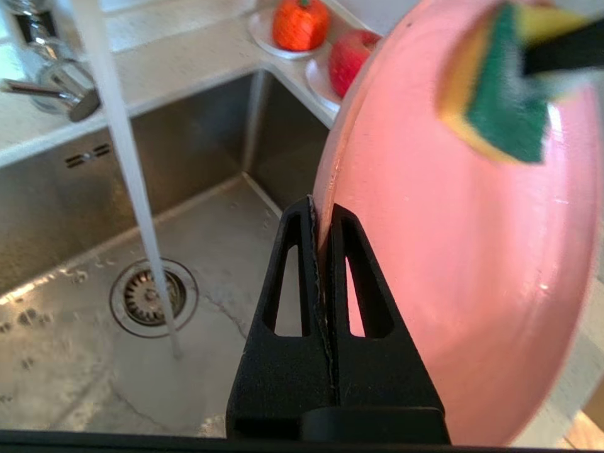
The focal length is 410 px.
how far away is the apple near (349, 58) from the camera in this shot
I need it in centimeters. Approximately 50.2 cm
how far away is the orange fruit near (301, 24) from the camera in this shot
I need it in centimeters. Approximately 53.5 cm
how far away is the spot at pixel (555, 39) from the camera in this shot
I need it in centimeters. Approximately 18.0 cm
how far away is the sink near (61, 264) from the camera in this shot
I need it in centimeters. Approximately 53.8 cm
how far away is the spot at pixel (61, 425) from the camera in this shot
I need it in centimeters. Approximately 45.0 cm
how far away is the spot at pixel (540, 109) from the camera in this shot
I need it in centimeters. Approximately 18.9 cm
